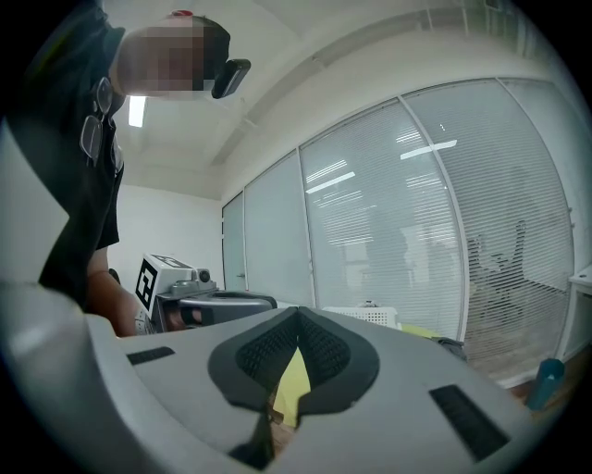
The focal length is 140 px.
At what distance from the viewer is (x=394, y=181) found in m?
0.803

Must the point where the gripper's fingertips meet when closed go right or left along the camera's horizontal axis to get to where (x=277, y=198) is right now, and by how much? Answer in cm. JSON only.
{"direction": "left", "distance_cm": 21.5}

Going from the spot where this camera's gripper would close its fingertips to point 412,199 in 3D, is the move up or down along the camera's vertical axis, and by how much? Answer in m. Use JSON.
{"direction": "up", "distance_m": 0.280}

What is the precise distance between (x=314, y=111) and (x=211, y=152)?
6.934 ft

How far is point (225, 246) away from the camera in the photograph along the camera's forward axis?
7.809ft

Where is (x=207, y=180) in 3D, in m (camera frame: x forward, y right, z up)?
(2.465, -1.845, 1.127)

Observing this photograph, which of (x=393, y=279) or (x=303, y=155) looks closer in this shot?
(x=393, y=279)

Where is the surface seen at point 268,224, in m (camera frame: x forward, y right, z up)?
(1.577, -0.335, 0.123)

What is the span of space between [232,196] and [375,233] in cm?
224.4

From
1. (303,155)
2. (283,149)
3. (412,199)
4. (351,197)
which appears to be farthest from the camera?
(283,149)

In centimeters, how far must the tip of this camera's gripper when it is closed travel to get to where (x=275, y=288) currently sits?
145.5

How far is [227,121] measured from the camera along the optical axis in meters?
1.717

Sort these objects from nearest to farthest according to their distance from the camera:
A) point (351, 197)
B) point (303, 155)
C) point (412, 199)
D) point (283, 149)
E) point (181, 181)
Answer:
point (412, 199) < point (351, 197) < point (303, 155) < point (283, 149) < point (181, 181)

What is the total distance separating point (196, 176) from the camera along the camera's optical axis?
7.531ft

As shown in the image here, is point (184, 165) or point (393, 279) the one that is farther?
point (184, 165)

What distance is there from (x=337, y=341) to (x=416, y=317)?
1042mm

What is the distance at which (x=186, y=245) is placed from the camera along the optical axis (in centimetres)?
200.6

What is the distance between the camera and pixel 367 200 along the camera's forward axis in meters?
0.924

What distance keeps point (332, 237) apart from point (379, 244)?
0.361 m

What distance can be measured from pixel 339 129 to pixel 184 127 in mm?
2469

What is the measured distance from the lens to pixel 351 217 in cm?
100.1

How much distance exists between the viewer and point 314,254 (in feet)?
3.881

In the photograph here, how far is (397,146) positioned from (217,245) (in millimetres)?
2869

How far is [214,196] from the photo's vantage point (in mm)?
2514

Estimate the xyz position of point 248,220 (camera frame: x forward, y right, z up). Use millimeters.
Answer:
(1871, -687, 200)

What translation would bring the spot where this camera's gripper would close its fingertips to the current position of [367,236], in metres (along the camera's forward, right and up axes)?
(0.809, 0.491, 0.044)

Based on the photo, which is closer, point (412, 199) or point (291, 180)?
point (412, 199)
